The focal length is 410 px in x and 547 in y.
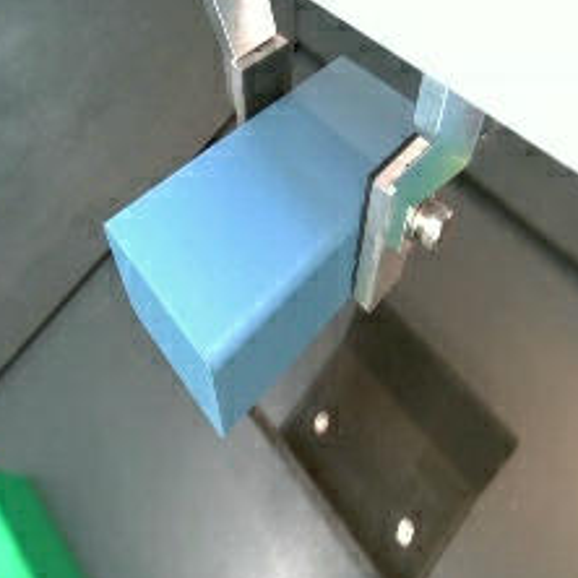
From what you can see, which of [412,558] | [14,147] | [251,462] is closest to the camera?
[412,558]

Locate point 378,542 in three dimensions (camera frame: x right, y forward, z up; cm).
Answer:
(5.8, 25.9, -12.3)

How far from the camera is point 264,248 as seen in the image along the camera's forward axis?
0.116 meters

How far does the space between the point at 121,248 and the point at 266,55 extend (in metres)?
0.071

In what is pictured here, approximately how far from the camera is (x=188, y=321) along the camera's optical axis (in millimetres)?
103

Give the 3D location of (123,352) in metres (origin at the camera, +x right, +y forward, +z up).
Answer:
(-0.143, 0.350, -0.041)

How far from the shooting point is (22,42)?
33.4 centimetres

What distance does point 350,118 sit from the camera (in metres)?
0.146

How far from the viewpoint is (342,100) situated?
0.496 ft

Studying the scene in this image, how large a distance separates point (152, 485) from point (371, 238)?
0.843 ft

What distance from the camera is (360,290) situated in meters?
0.137

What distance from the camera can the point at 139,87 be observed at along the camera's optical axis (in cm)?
37.1

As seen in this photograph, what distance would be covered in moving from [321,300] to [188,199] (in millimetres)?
47

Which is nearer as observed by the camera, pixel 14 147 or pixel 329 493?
pixel 329 493

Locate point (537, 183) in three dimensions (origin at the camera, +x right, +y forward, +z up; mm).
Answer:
(186, 305, 59)

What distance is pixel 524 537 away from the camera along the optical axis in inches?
9.90

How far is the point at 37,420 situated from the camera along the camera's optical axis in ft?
1.128

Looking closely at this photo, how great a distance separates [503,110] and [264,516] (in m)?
0.265

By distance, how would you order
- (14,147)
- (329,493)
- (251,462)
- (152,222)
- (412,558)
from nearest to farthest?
(152,222) → (412,558) → (329,493) → (251,462) → (14,147)

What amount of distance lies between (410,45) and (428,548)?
244 mm

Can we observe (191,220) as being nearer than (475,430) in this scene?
Yes

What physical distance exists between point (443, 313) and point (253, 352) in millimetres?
237
